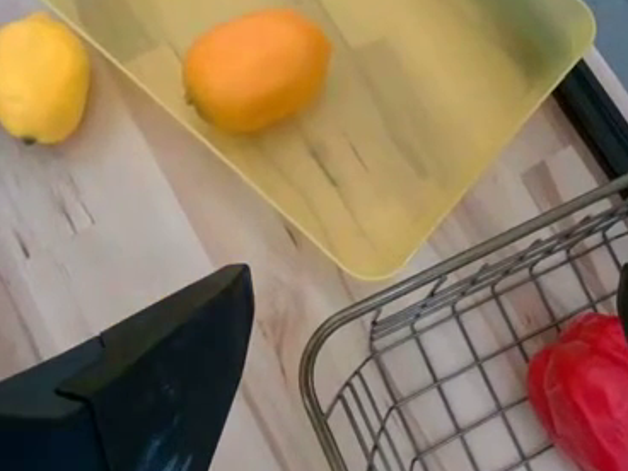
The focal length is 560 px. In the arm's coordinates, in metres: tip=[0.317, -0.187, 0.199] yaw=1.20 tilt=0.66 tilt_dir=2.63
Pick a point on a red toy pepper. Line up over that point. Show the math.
Red toy pepper: at (610, 396)
Spot straight below the gripper: (368, 338)
Offset right in the image ~ 0.101 m
Offset up in the image ~ -0.027 m
Image right, in the arm's axes = (cos(yaw), sin(yaw)) = (cos(1.20), sin(1.20)) = (0.362, 0.932)
Image up, in the arm's axes = (-sin(yaw), cos(yaw)) = (-0.932, 0.362)
Move = offset right * image right + offset up * image up = 0.101 * (0.362, 0.932) + (-0.027) * (-0.932, 0.362) = (0.062, 0.084) m
New position = tip + move = (0.317, -0.187) + (0.062, 0.084) = (0.379, -0.103) m
Distance to move = sqrt(0.062**2 + 0.084**2) = 0.104 m
Lined up to begin with (within 0.02 m)? 0.104 >= 0.02, so no
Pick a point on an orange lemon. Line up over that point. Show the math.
Orange lemon: at (256, 67)
Spot straight below the gripper: (368, 338)
Offset right in the image ~ -0.062 m
Offset up in the image ~ 0.128 m
Image right, in the arm's axes = (cos(yaw), sin(yaw)) = (cos(1.20), sin(1.20)) = (0.362, 0.932)
Image up, in the arm's axes = (-sin(yaw), cos(yaw)) = (-0.932, 0.362)
Move = offset right * image right + offset up * image up = -0.062 * (0.362, 0.932) + 0.128 * (-0.932, 0.362) = (-0.142, -0.011) m
New position = tip + move = (0.317, -0.187) + (-0.142, -0.011) = (0.175, -0.198) m
Distance to move = sqrt((-0.142)**2 + (-0.011)**2) = 0.142 m
Lined up to begin with (within 0.02 m)? 0.142 >= 0.02, so no
